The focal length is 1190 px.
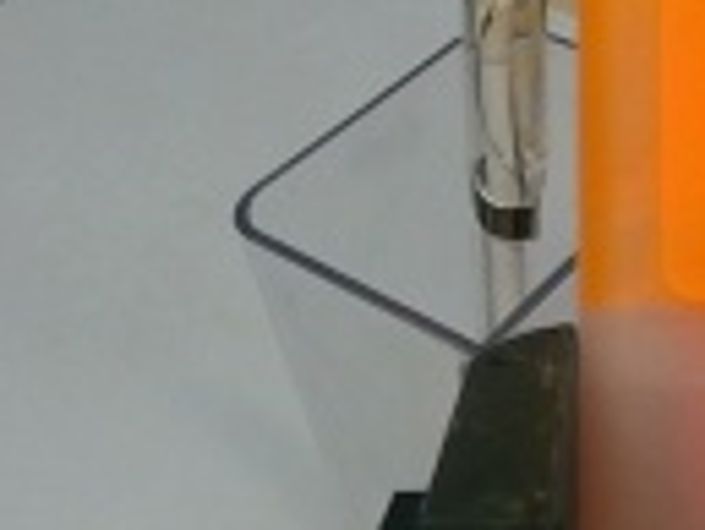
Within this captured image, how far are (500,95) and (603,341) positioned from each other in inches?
4.25

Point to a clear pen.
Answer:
[494, 57]

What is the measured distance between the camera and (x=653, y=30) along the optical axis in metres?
0.084

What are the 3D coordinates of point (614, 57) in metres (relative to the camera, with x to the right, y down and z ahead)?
(0.019, -0.015, 0.085)

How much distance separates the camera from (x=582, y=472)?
87 millimetres

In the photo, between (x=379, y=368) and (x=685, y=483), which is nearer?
(x=685, y=483)

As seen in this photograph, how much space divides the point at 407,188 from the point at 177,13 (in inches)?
9.41

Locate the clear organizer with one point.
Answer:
(341, 292)

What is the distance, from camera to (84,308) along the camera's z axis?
0.320 meters

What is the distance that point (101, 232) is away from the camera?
343mm

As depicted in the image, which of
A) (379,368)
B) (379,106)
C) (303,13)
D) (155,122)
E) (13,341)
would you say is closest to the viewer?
(379,368)

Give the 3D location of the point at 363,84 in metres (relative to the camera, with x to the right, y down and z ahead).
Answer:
(0.005, -0.055, 0.376)

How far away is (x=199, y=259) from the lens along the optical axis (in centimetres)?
32.8

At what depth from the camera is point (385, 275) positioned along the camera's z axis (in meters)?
0.203

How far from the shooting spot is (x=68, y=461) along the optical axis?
284 mm

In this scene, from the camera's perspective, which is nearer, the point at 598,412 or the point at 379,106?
the point at 598,412

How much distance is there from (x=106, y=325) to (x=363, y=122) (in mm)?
143

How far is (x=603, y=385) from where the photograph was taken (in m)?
0.085
